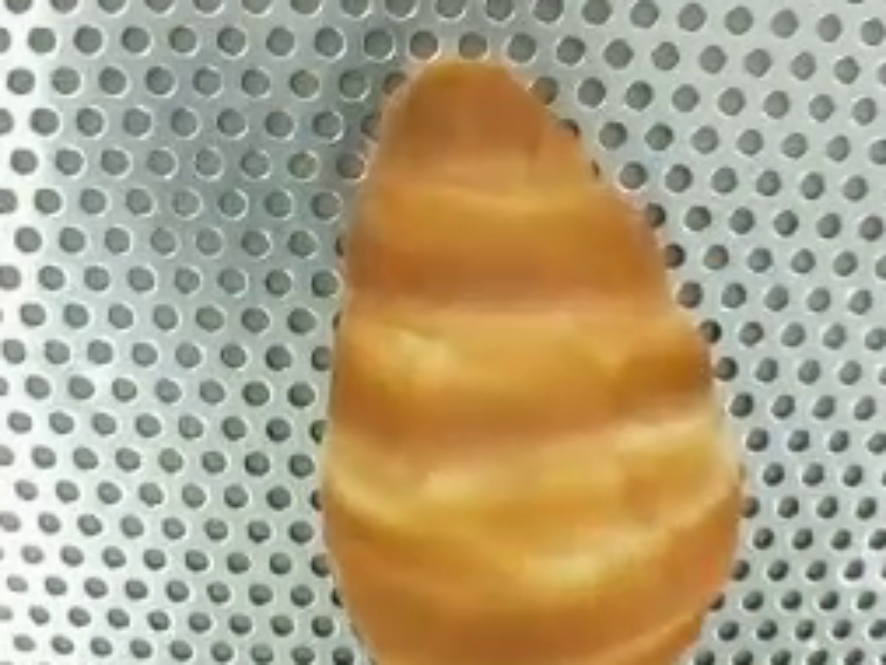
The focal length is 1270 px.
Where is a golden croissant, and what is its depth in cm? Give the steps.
Position in the image: (534, 467)
Edge pixels: (323, 499), (716, 397)
Size in the image = sqrt((716 - 323)^2 + (499 - 397)^2) = 406 px
Physical size: about 6.4 cm
Distance = focal length * physical size / size in the image = 1270 * 6.4 / 406 = 20.0 cm
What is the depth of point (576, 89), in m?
0.208
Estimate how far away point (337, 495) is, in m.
0.197
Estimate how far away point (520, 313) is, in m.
0.183
